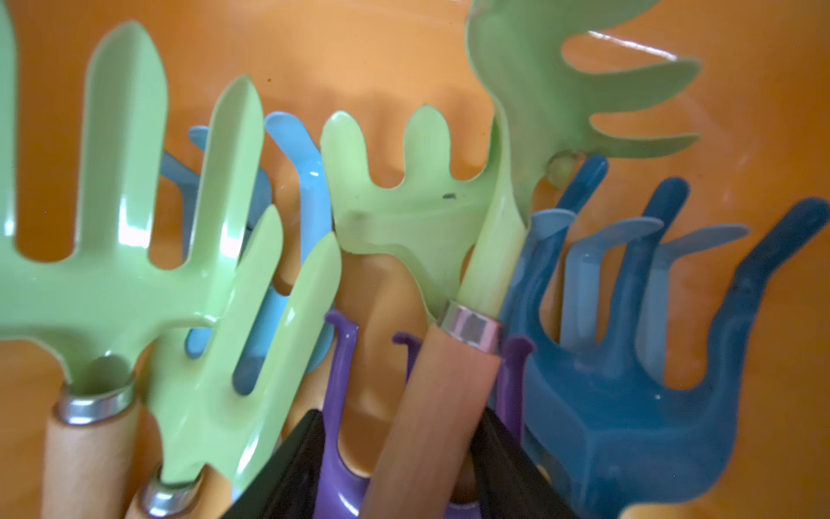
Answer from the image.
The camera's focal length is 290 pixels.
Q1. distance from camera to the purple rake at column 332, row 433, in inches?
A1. 4.1 inches.

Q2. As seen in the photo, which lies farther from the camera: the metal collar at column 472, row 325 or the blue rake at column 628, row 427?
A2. The blue rake.

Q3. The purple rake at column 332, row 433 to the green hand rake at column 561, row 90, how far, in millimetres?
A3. 131 millimetres.

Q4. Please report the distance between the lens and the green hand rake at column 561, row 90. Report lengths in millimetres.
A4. 90 millimetres.

